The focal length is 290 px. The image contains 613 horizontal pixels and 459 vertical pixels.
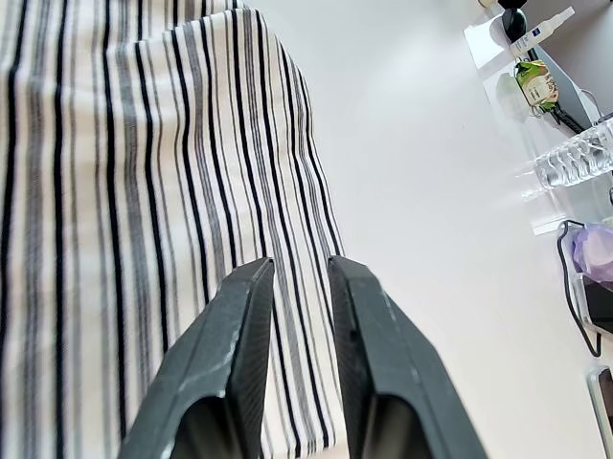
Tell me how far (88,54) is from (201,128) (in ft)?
0.210

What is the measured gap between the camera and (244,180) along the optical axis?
18.8 centimetres

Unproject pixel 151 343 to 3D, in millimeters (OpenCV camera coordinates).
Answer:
(-71, 45, 134)

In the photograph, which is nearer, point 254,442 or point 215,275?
point 254,442

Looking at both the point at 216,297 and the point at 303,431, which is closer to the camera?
the point at 216,297

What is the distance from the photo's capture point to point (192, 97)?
178mm

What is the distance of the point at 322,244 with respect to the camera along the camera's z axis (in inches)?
8.14

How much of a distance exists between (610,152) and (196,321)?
1.983ft

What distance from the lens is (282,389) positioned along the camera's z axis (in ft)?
0.535

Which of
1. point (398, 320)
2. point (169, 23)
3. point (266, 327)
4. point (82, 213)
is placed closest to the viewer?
point (398, 320)

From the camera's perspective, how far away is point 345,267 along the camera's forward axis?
0.273 ft

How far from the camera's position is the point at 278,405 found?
16.0 centimetres

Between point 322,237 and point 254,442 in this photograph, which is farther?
point 322,237

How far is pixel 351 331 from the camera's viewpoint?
0.213 ft

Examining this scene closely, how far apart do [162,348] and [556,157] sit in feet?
2.004

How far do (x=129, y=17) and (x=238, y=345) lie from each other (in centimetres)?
21.2

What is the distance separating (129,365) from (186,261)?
5.3 centimetres

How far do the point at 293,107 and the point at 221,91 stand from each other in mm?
57

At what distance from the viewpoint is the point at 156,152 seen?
0.161m

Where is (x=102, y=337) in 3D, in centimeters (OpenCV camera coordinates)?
(-8.8, 4.0, 12.6)

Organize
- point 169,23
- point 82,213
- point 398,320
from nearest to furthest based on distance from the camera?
1. point 398,320
2. point 82,213
3. point 169,23

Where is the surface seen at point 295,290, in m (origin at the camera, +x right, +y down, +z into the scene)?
(-0.007, 0.029, 0.185)

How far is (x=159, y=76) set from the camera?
16.9 cm
